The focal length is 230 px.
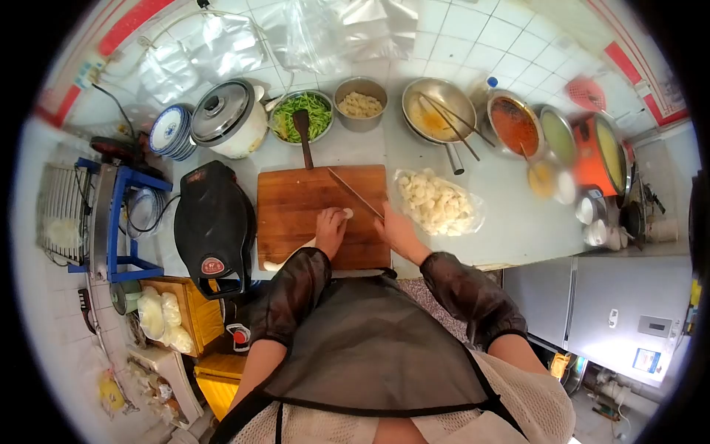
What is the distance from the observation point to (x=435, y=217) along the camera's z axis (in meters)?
0.623

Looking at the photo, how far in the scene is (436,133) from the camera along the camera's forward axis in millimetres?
640

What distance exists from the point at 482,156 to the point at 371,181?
0.414 m

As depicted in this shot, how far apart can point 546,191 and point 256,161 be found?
1.062m

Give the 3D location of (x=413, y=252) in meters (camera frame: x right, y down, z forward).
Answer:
(0.106, 0.051, 0.460)

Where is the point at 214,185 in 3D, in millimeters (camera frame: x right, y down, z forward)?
(-414, -117, 534)

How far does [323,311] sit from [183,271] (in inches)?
25.32

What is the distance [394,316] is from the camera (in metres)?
0.327

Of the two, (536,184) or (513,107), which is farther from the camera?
(536,184)

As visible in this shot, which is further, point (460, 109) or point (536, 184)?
point (536, 184)

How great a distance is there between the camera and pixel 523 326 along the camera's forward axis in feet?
0.920

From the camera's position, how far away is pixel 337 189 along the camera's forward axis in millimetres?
634

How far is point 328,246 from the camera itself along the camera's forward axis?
552 mm

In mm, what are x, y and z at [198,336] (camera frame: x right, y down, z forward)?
(-686, 458, 691)

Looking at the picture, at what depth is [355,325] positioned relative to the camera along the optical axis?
0.320 metres

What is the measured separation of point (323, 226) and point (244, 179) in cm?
33.7

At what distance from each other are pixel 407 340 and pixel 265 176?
1.924ft

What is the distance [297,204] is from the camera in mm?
635

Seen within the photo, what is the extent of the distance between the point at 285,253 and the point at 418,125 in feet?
1.837

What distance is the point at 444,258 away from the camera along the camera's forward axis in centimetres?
41.3
